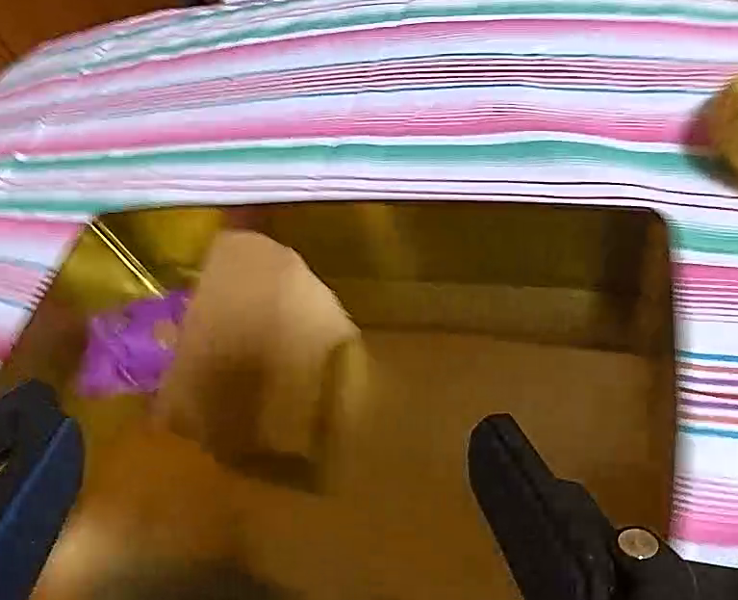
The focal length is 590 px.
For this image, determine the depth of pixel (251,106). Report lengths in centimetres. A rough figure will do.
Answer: Approximately 37 centimetres.
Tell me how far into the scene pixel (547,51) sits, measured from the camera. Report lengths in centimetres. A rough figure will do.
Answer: 31 centimetres or so.
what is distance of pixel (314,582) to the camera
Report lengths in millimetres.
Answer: 198 millimetres, roughly.
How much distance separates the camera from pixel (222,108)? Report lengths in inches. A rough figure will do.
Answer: 15 inches from the camera.
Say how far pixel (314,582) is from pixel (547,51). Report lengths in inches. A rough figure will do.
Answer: Looks like 12 inches.
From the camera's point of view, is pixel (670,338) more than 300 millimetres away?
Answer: No.
